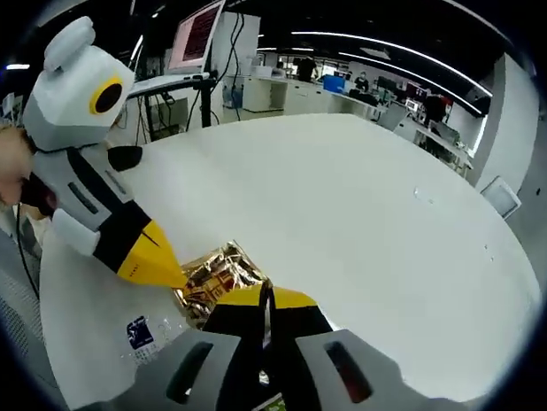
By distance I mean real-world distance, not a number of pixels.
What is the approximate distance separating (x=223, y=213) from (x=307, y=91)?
2638mm

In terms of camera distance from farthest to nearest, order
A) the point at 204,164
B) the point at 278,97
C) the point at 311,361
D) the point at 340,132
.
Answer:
1. the point at 278,97
2. the point at 340,132
3. the point at 204,164
4. the point at 311,361

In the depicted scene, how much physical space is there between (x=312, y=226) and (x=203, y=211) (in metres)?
0.122

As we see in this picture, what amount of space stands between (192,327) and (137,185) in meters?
0.213

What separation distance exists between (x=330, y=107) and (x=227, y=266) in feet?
8.375

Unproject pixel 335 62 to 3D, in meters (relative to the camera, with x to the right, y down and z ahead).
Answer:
(1.833, -4.166, 4.070)

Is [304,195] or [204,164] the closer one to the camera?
[304,195]

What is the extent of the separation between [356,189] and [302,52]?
5.853m

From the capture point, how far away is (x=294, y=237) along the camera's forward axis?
0.185 meters

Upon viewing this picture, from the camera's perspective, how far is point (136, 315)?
3.85 inches

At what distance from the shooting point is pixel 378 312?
0.126 metres

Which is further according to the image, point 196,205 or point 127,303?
point 196,205

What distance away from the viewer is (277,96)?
3.267 m

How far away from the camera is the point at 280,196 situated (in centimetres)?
23.5

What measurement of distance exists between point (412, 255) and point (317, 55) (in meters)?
6.007

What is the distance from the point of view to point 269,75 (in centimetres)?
290.5

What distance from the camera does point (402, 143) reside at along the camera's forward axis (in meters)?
0.597

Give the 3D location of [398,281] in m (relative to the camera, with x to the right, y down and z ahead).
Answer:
(0.130, 0.078, 0.151)

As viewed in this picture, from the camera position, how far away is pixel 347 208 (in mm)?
232

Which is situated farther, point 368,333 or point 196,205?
point 196,205

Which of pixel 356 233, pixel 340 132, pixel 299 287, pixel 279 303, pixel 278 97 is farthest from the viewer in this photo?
pixel 278 97

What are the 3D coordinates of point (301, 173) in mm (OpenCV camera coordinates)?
(43, -50, 287)

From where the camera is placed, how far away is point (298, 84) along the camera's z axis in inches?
89.63
